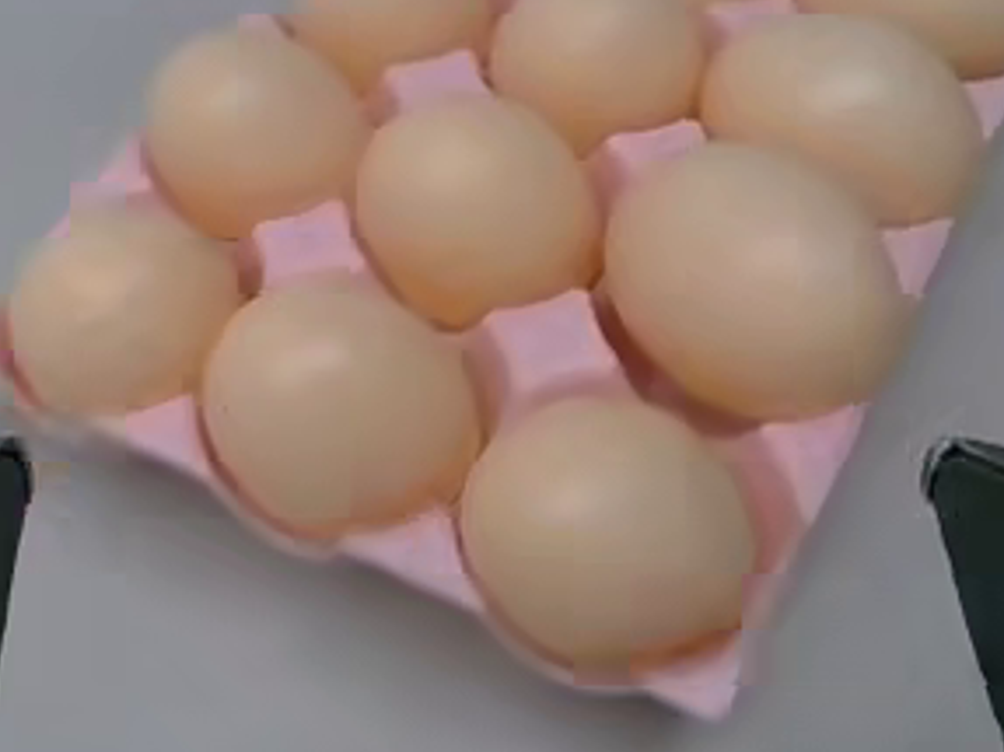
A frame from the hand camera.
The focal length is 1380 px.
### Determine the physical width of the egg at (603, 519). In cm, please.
approx. 3.9 cm

